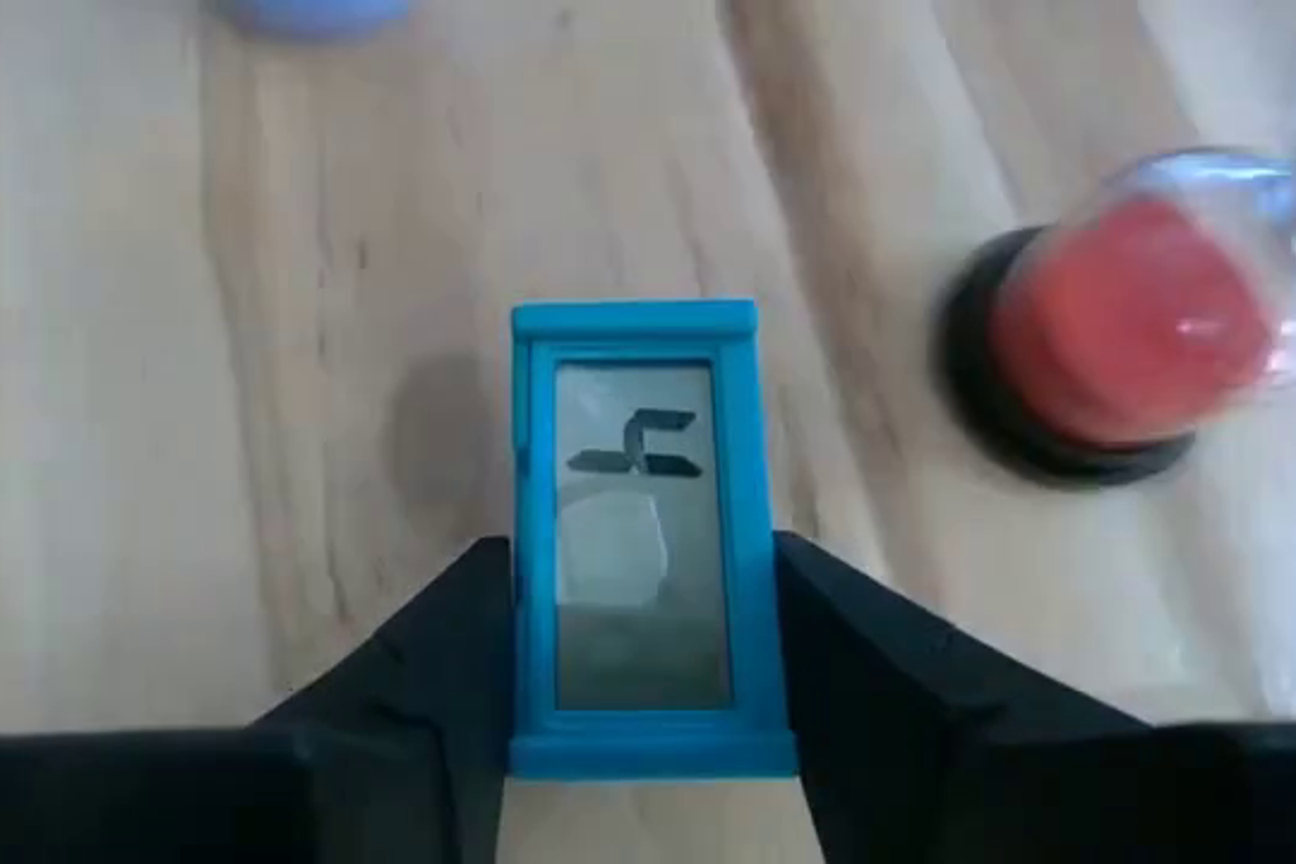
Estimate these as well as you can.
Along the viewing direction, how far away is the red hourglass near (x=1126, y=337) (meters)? 0.10 m
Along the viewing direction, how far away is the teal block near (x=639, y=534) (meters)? 0.10 m
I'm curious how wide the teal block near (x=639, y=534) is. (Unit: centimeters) 3 cm
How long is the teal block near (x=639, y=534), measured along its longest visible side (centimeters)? 6 cm
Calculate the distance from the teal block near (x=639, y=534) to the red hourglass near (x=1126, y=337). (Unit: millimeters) 71 mm
